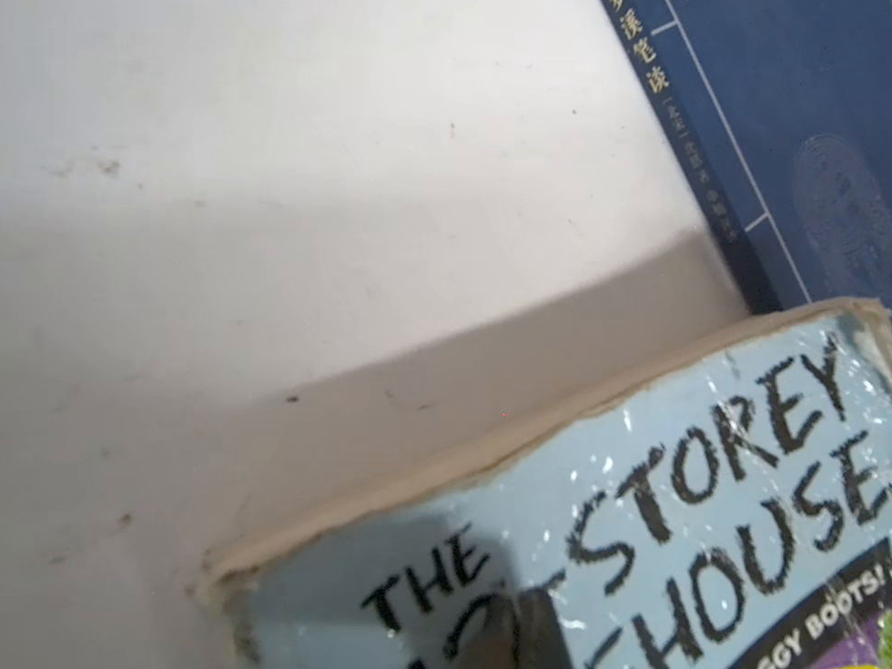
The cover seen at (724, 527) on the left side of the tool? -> no
